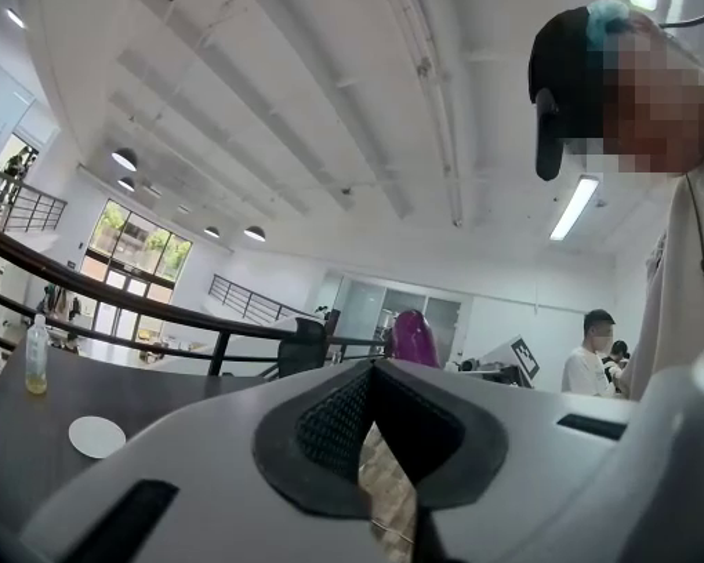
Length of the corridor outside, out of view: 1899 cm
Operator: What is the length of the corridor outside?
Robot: The corridor outside is 1899 cm long.
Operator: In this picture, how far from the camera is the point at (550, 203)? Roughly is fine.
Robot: The point at (550, 203) sits 7 ft from the camera.
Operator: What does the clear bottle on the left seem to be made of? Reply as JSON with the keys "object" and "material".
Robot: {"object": "bottle", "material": "plastic"}
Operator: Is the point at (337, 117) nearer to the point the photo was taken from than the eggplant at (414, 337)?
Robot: no
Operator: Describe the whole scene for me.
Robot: This is a bright indoor space with a white beamed ceiling, hanging lamps, dark railings and tall windows. A gripper fills the lower part of the view, with a dark table to the left and a shiny purple object beyond it. A few people are on the right, including one close by in a dark cap whose face is blurred out.
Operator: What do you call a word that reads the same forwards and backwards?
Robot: It is called a palindrome.
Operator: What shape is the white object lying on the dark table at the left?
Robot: It is round and flat, like a small plate or disc.
